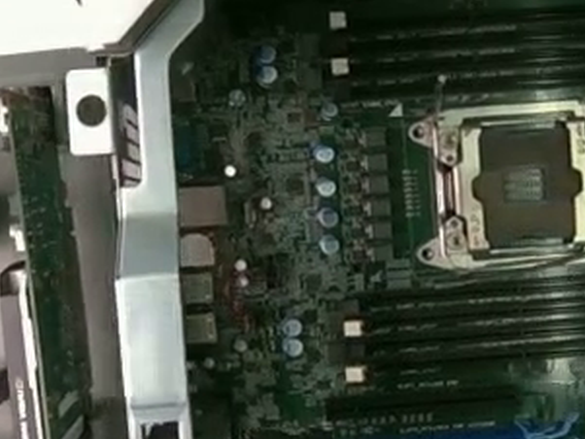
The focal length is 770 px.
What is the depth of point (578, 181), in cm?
35.3
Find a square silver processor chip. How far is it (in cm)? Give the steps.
Position in the image: (525, 195)
Edge pixels: (516, 105), (528, 264)
Apparent span = √((528 − 516)² + (264 − 105)²) = 159 px
Actual span ≈ 7.4 cm
Distance from the camera = focal length × actual span ÷ apparent span = 770 × 7.4 ÷ 159 = 35.8 cm
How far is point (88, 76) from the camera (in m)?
0.219
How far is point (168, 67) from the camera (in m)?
0.220
